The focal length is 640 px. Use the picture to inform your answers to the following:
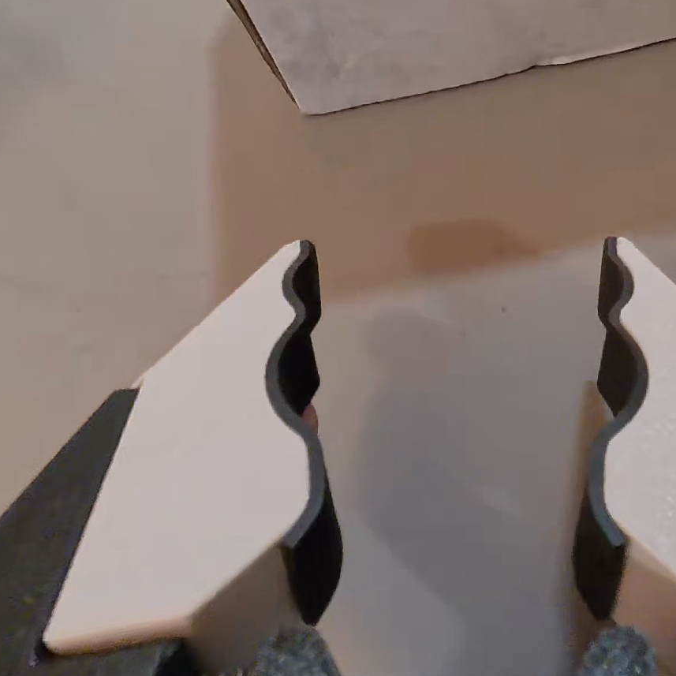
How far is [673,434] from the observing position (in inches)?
3.02

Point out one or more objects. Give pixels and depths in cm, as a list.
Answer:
- tan table [55, 188]: 23.2 cm

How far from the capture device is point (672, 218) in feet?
0.523

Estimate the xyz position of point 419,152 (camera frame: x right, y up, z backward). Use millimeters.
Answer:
(27, 58, -192)

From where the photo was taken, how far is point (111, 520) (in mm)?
80

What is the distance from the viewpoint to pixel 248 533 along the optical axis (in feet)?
0.246

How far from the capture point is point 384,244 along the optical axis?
0.610 ft

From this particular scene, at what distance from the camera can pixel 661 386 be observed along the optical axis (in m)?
0.084

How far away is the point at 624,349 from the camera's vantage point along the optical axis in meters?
0.095

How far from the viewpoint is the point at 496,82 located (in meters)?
0.192
